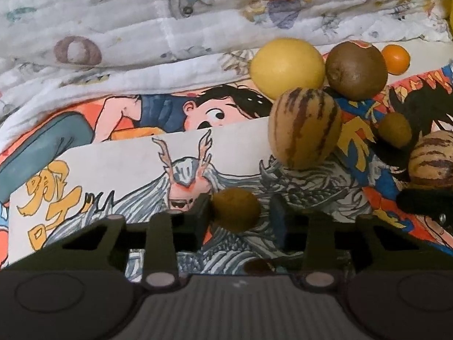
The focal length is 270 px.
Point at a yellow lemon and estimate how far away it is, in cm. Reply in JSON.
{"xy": [287, 67], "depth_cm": 20.3}
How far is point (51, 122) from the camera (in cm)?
18.7
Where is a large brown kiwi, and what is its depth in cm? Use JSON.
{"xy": [357, 72], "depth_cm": 21.0}
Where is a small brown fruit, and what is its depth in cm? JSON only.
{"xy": [236, 209], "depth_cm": 14.1}
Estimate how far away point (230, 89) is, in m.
0.237
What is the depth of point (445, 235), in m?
0.143
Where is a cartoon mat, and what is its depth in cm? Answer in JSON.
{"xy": [109, 192], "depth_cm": 16.5}
